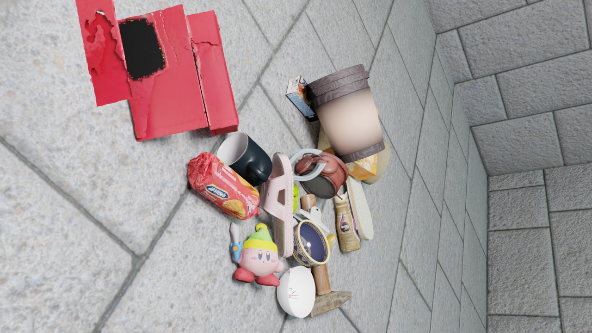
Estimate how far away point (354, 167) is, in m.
1.236
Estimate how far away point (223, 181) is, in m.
0.789
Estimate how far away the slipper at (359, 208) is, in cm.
132.7
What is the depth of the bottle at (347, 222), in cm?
124.3
